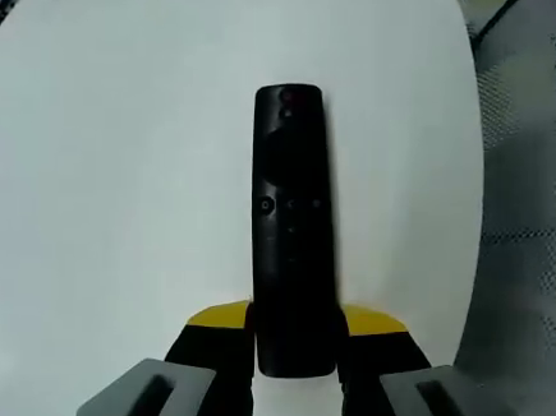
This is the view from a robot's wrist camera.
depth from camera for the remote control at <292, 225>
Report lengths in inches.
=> 4.5
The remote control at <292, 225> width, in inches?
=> 1.4
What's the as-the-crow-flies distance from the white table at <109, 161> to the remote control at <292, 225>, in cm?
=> 14.1
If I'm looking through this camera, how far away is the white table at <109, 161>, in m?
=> 0.156
